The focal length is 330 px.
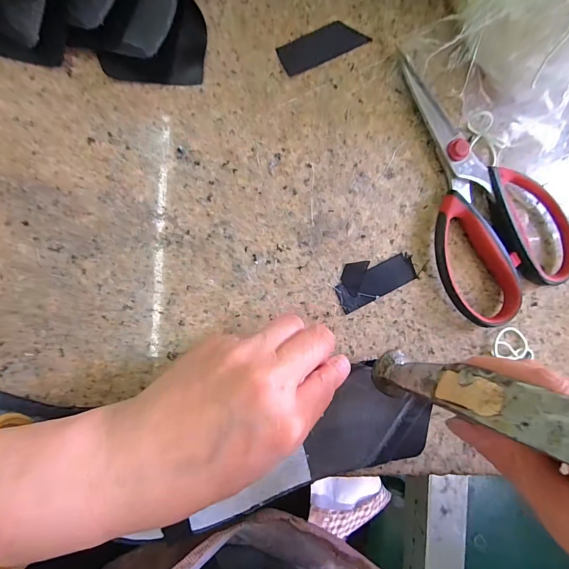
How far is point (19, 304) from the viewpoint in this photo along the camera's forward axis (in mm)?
190

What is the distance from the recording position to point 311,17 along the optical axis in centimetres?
21.3

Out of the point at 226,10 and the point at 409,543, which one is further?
the point at 409,543

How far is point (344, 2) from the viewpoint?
216 millimetres

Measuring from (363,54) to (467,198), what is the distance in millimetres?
118

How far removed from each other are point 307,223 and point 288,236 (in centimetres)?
1.5

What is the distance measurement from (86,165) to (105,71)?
56 mm

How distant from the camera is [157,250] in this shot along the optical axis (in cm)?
20.2

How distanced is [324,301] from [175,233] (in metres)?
0.10

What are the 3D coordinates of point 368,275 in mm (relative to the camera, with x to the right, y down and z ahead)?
(56, -6, 220)

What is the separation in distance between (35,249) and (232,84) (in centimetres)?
15.4

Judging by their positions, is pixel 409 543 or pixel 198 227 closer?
pixel 198 227

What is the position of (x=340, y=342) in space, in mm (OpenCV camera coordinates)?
(37, 38, 220)

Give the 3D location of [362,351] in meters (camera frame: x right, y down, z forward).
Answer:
(0.052, 0.045, 0.221)

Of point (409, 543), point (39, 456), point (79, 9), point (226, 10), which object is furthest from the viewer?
point (409, 543)

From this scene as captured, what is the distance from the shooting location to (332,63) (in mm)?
215

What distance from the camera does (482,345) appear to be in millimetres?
234

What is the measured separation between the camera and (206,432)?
0.433 ft

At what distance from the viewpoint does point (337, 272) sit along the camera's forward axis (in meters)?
0.22

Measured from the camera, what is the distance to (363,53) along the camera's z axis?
21.9 centimetres

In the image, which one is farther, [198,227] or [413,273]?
[413,273]

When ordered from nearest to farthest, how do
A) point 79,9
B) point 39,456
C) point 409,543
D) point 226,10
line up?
point 39,456, point 79,9, point 226,10, point 409,543

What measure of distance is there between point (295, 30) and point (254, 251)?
5.67 inches
